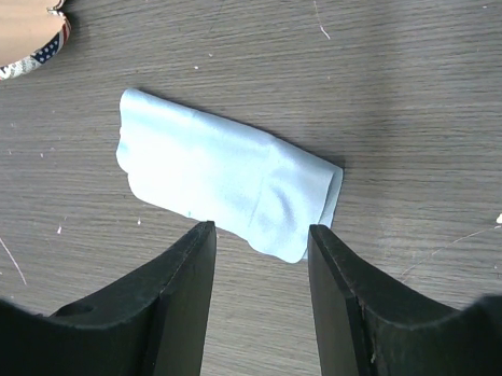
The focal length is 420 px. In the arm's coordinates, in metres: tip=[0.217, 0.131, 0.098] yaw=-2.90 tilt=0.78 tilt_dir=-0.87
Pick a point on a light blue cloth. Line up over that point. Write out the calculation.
Light blue cloth: pixel (224, 170)
Going straight down, the gripper lands at: (325, 189)
Gap right in the image ≈ -0.062 m
Gap up in the image ≈ 0.005 m
Image right, in the arm's axes = (cos(yaw), sin(yaw)) = (cos(-2.90), sin(-2.90)) = (-0.971, -0.239)
Image up, in the arm's axes = (-sin(yaw), cos(yaw)) = (0.239, -0.971)
Move = gap right · image right + gap up · image up = -0.062 · (-0.971, -0.239) + 0.005 · (0.239, -0.971) = (0.061, 0.010) m
New position = tip + move = (0.217, 0.131) + (0.061, 0.010) = (0.278, 0.141) m
Length of the move = √(0.061² + 0.010²) = 0.062 m
Already lined up (within 0.02 m)? 0.062 ≥ 0.02, so no
